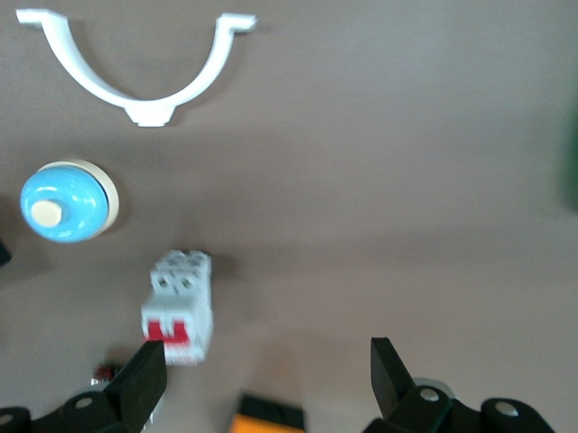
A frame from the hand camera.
- pixel (369, 252) camera range: 304 mm.
- distance camera to pixel (103, 386): 314 mm.
- pixel (103, 386) distance from pixel (143, 354): 236 mm.
- pixel (480, 201) z-depth: 292 mm.
- pixel (143, 354) distance to camera: 133 mm.
- distance camera to pixel (461, 311): 326 mm.
